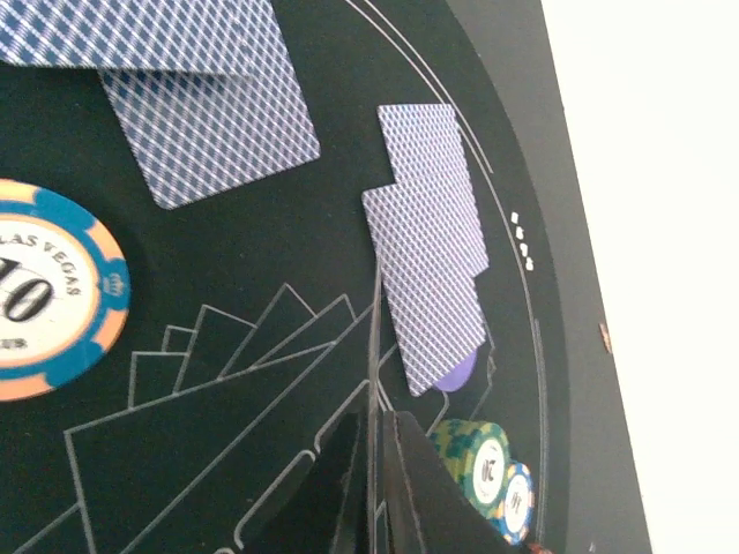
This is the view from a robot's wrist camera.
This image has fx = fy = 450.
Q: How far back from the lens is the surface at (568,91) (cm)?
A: 35.3 cm
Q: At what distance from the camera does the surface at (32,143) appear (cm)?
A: 9.6 cm
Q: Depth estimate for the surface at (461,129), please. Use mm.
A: 230 mm
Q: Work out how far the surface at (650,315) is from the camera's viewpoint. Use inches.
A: 15.4 in
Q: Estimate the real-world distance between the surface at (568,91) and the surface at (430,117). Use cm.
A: 20.7 cm
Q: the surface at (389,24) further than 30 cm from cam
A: nope
